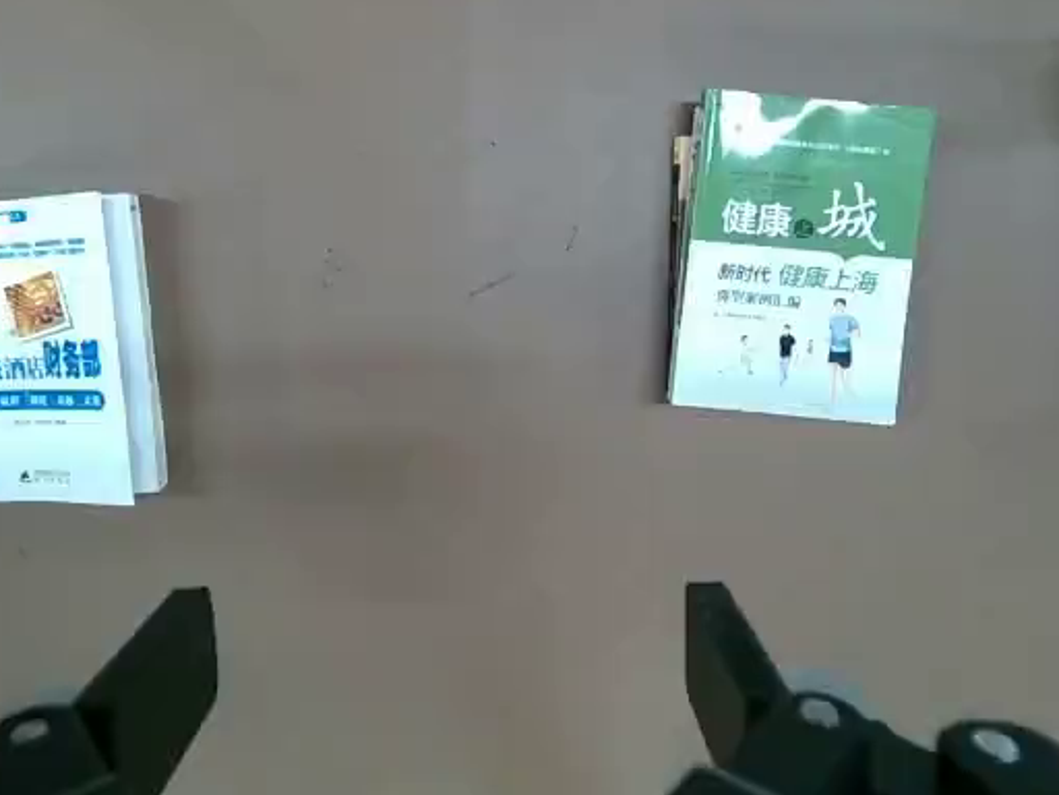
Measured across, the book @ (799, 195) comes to 17cm.
